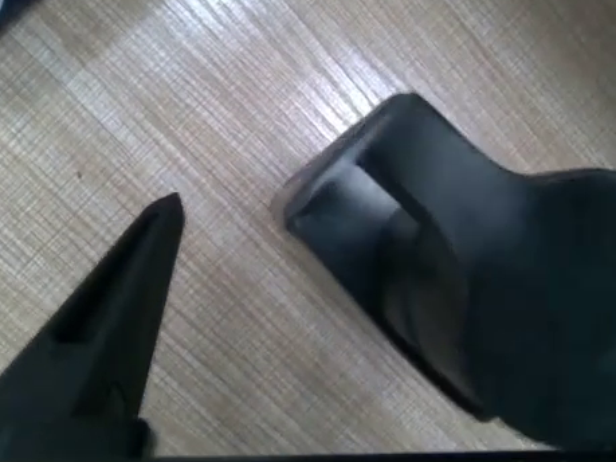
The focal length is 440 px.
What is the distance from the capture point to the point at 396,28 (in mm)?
170

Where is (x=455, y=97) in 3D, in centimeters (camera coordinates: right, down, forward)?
(6.0, -5.4, 17.5)

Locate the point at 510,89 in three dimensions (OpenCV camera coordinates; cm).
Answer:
(8.4, -5.8, 17.9)

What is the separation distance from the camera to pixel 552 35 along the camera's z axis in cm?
18.0

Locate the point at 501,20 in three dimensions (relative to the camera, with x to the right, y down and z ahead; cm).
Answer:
(7.9, -8.6, 17.6)

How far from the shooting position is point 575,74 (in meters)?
0.183

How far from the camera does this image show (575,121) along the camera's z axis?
0.604ft

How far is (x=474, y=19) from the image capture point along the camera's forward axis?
175 millimetres

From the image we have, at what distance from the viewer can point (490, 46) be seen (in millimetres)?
176

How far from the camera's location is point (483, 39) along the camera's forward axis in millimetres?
176

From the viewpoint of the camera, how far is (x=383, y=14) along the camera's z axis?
6.67 inches

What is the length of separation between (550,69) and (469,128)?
45 mm

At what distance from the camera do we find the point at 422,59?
0.172 m
